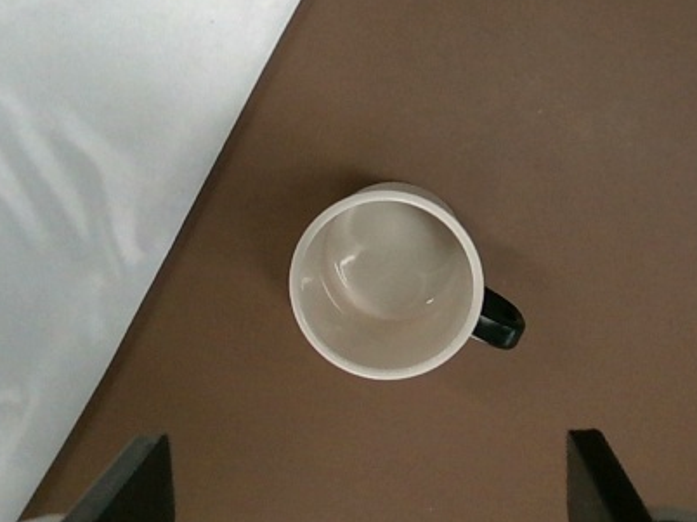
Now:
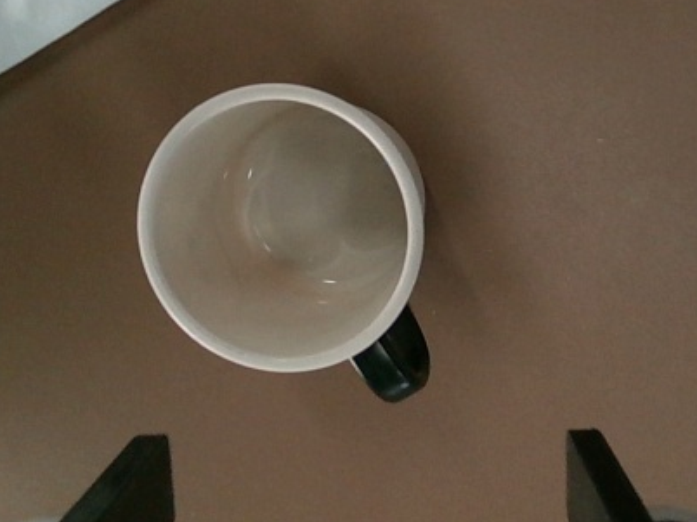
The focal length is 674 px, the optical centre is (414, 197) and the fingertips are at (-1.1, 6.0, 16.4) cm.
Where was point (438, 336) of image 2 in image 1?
[515, 294]
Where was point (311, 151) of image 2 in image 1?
[367, 231]
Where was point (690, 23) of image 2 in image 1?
[549, 3]
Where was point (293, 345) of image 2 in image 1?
[432, 348]
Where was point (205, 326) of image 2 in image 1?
[376, 367]
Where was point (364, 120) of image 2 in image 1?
[388, 193]
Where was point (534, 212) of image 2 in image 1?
[528, 179]
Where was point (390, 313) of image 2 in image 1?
[479, 293]
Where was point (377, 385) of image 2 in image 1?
[496, 342]
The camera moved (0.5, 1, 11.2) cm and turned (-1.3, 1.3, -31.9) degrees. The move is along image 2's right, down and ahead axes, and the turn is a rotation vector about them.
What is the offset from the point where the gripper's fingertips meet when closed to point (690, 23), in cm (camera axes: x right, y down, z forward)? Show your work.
Match in image 1: (549, 3)
Lens distortion: small
With the camera's turn undone = (549, 3) rotated by (1.3, -1.3, 31.9) degrees = (621, 85)
Shift in x = 621 - 690 = -69 px
Pixels from centre = 621 - 414 = 207 px
Depth = (focal length * move right - pixels from centre * move ahead) / shift = (674 * 0.5 - 207 * 11.2) / (-69) = (337 - 2318.4) / (-69) = -1981.4 / (-69) = 28.7 cm
Right of the camera ~ 11.9 cm
Down from the camera ~ -7.5 cm
From the fingertips = (right, down, depth) - fingertips = (11.9, -7.5, 28.7) - (-1.1, 6.0, 16.4) = (13.0, -13.5, 12.3) cm
Between the fingers? no
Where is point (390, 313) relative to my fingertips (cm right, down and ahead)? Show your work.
Match in image 1: (479, 293)
Lens distortion: small
With the camera's turn undone = (479, 293) rotated by (1.3, -1.3, 31.9) degrees = (408, 294)
Shift in y = 294 - 313 = -19 px
Pixels from centre = 294 - 197 = 97 px
Depth = (focal length * move down - pixels from centre * move ahead) / shift = (674 * 1 - 97 * 11.2) / (-19) = (674 - 1086.4) / (-19) = -412.4 / (-19) = 21.7 cm
Right of the camera = (x - centre x) * depth / focal length = (390 - 414) * 21.7 / 674 = -0.8 cm
Down from the camera = (y - centre y) * depth / focal length = (313 - 197) * 21.7 / 674 = 3.7 cm
From the fingertips = (right, down, depth) - fingertips = (-0.8, 3.7, 21.7) - (-1.1, 6.0, 16.4) = (0.3, -2.3, 5.3) cm
Between the fingers? no
